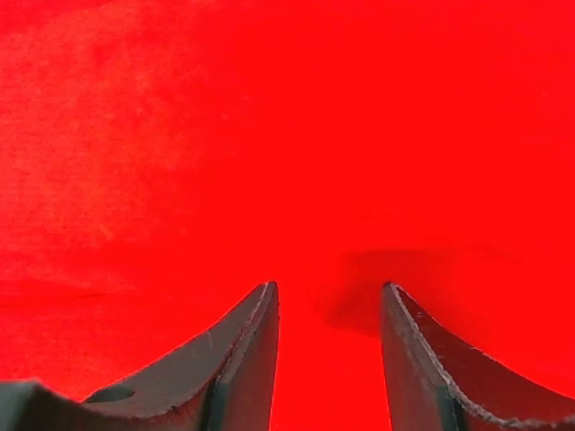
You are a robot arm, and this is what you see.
By how much, and which way, is the red cloth near (155, 116) off to the side of the gripper? I need it in inches. A rough figure will do. Number only. Positive means left.

2

How far does the hand have to reach forward to get level with the red cloth near (155, 116)? I need it in inches. A rough figure will do. Number only.

2

